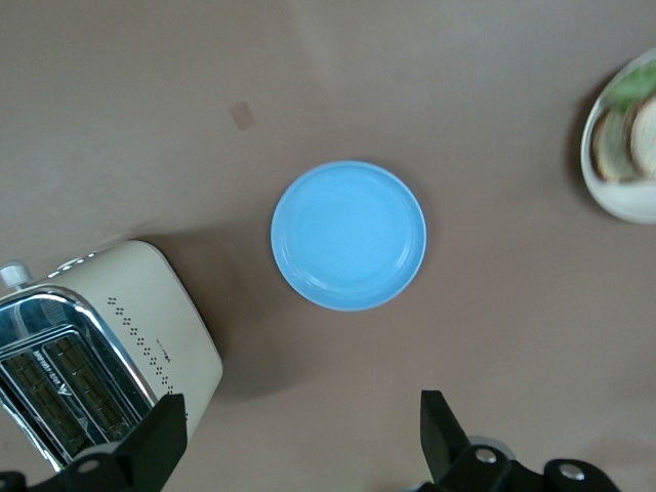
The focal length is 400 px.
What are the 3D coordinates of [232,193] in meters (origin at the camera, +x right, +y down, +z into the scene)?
(-0.130, -0.075, 0.521)

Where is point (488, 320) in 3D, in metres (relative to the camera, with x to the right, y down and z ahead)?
(0.224, 0.100, 0.565)

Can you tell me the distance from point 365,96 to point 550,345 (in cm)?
43.8

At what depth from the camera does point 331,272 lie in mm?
540

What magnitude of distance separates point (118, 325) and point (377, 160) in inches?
13.78

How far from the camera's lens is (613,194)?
49.3 centimetres

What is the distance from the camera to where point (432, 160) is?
499 mm

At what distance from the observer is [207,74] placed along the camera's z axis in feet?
1.566

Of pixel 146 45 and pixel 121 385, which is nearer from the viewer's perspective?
pixel 121 385

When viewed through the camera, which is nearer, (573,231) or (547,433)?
(573,231)

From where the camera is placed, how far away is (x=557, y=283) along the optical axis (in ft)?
1.785

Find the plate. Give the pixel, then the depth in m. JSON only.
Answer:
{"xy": [616, 205], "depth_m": 0.493}

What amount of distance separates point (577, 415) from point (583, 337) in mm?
137

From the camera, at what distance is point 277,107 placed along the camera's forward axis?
1.595 ft

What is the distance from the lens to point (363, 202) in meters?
0.510

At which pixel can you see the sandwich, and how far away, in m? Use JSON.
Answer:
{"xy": [627, 136], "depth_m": 0.456}

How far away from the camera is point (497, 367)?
23.11 inches

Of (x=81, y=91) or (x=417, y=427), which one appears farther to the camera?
(x=417, y=427)

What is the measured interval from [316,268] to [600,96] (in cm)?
39.7
